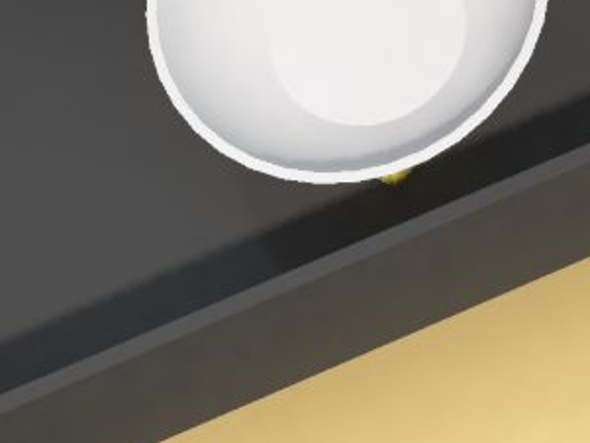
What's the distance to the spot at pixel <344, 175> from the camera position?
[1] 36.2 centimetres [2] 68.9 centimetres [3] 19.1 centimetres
[1]
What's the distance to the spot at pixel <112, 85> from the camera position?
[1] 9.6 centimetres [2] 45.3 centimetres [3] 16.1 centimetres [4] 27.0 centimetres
[2]
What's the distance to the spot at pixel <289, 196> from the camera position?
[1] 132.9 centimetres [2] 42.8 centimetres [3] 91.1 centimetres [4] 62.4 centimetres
[2]
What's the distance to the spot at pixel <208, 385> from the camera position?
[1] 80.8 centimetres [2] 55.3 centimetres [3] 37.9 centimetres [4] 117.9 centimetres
[3]
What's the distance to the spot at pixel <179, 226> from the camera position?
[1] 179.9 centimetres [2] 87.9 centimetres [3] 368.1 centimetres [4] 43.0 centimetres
[4]
